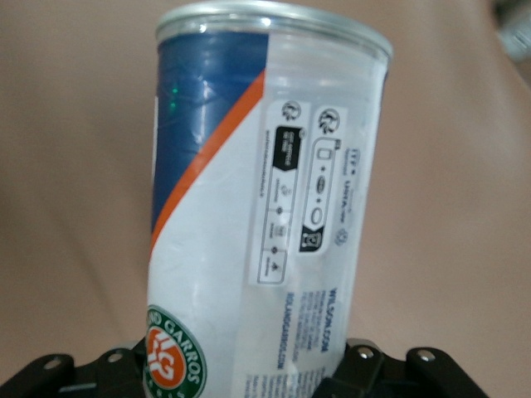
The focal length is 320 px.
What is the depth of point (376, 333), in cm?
29.2
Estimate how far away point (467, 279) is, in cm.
29.6
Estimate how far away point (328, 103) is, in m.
0.086
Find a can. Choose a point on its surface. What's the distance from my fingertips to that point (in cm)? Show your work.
Where the fingertips would meet: pixel (246, 317), depth ≈ 16.4 cm
Can: pixel (270, 87), depth ≈ 8.1 cm
Ahead = object depth − fingertip depth = 8.1 − 16.4 = -8.3 cm
Right of the fingertips ≈ 1.1 cm
Down from the fingertips ≈ -8.8 cm
Straight-line distance = √(ahead² + right² + down²) = √((-8.3)² + 1.1² + (-8.8)²) = 12.1 cm
